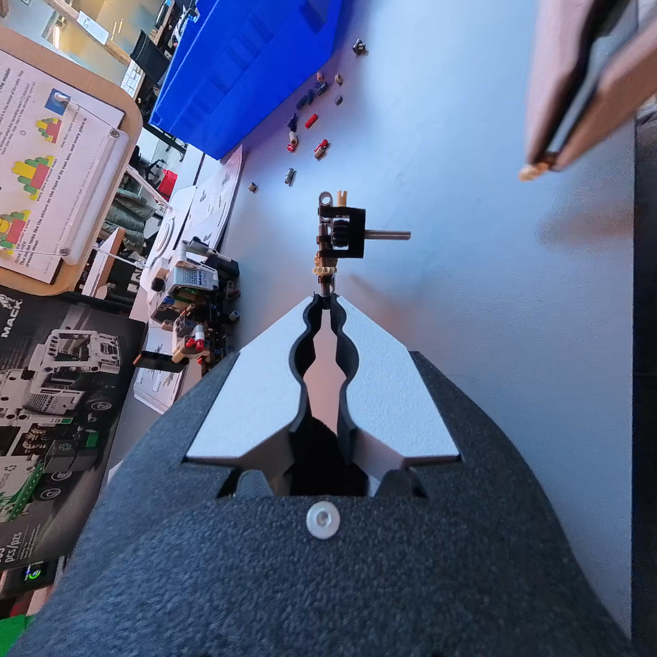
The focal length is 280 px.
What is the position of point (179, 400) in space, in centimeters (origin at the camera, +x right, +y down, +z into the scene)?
(-4.2, 2.0, 7.8)

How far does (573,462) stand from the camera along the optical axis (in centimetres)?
9.6

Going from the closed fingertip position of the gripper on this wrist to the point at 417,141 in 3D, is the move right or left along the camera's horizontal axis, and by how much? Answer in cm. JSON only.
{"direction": "right", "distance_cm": 6.0}

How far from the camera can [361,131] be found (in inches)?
8.97

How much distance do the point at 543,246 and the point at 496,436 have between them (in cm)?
9.5

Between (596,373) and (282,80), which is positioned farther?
(282,80)

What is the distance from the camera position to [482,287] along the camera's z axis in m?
0.13

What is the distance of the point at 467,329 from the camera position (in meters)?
0.13

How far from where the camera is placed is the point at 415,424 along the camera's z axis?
0.07m

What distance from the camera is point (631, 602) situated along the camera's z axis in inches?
3.18

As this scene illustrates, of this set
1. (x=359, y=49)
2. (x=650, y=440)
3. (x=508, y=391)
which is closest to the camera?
(x=650, y=440)

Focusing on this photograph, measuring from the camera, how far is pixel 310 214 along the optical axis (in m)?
0.25

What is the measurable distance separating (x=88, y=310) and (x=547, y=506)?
1.939 ft

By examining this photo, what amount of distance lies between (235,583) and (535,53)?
163 millimetres

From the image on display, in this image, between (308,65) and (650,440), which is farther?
(308,65)

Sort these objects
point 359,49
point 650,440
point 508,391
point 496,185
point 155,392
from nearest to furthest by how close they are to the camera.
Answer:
point 650,440 < point 508,391 < point 496,185 < point 359,49 < point 155,392

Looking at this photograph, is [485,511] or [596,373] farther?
[596,373]

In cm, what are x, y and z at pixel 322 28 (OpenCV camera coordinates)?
(-0.6, -30.2, 27.8)

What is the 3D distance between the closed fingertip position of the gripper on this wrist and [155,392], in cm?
33.7

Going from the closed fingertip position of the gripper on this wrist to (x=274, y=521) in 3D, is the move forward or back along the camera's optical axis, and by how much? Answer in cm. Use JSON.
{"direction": "back", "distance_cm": 10.3}

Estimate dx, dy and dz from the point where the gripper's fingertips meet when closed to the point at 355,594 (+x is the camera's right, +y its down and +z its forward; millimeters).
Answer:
(4, 54, -111)

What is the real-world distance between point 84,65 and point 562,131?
712.1 centimetres

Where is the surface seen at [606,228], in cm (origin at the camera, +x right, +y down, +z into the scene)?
(10.8, -3.9, 10.7)

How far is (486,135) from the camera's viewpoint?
0.497ft

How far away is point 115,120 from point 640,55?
58.4 centimetres

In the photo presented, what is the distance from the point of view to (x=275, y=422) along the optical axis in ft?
0.23

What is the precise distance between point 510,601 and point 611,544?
80 millimetres
